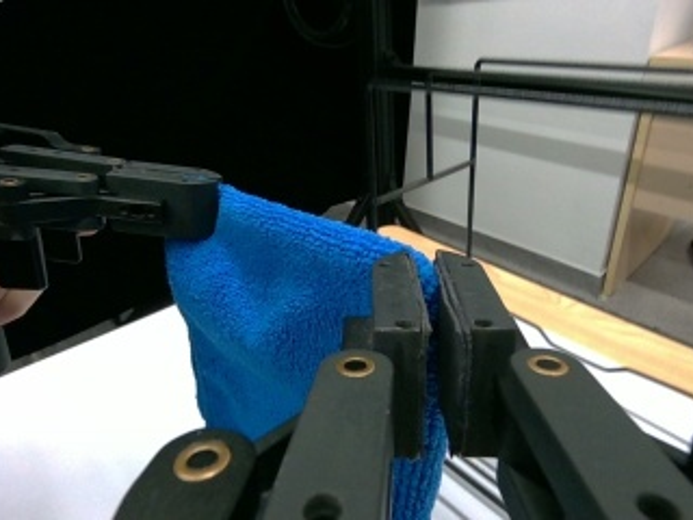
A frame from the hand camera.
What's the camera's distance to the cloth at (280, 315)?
0.16 metres
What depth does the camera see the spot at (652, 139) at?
1.24 metres
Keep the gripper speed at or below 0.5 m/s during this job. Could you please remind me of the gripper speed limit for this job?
The gripper speed limit is 0.5 m/s.
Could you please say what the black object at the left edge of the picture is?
Another robotic gripper
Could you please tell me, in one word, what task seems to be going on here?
Folding
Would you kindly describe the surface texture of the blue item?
It has a fuzzy, looped texture like terry or microfiber.
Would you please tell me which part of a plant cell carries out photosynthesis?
Photosynthesis takes place in the chloroplasts.
